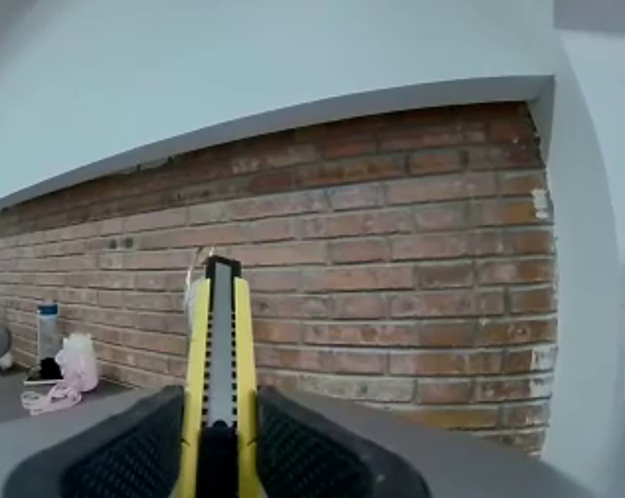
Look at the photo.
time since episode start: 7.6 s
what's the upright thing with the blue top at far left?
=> It looks like a bottle with a blue cap.
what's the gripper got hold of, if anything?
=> It's holding a long yellow tool with a notched grey center and a black tip, which looks like a utility knife.
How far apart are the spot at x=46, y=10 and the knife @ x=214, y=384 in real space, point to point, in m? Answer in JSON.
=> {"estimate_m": 1.874}
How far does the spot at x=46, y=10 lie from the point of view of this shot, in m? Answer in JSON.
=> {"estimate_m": 0.827}
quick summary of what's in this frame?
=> A gripper with black fingers holds a long yellow and grey tool over a grey surface, in front of a brick wall with white walls around it and a few small items at the left.
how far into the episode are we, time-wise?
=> We're 7.6 s in.
